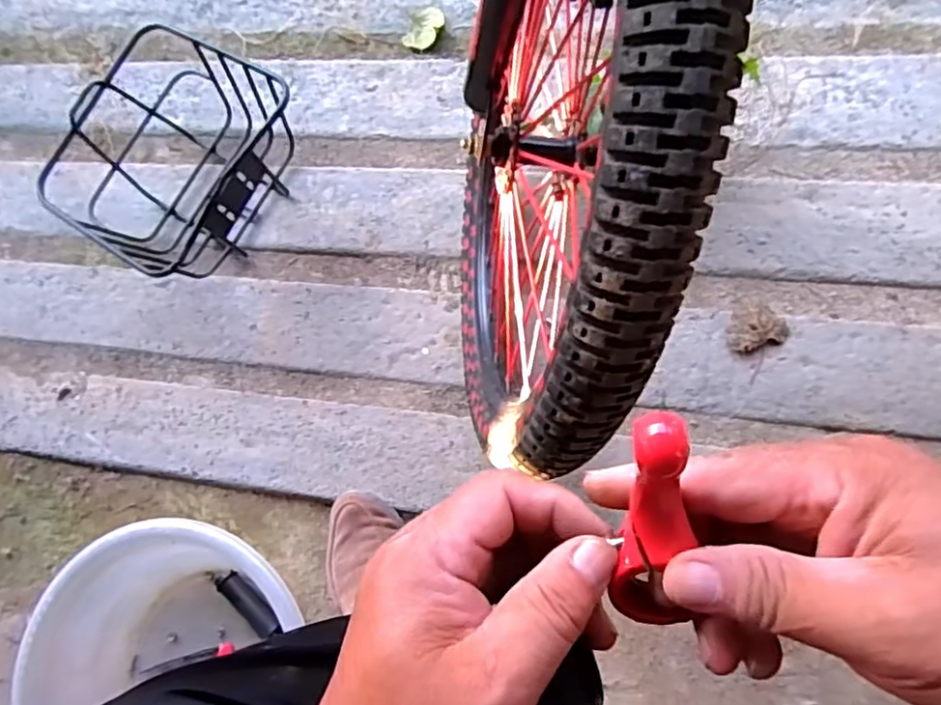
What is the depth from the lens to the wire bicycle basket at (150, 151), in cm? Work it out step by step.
Edges: (248, 61), (120, 261)
True size across the line of sight ≈ 29.0 cm
Size in pixels = √((248 − 120)² + (261 − 61)²) = 237 px
Focal length ≈ 640 px
Distance from the camera = focal length × true size ÷ size in pixels = 640 × 29.0 ÷ 237 = 78.3 cm
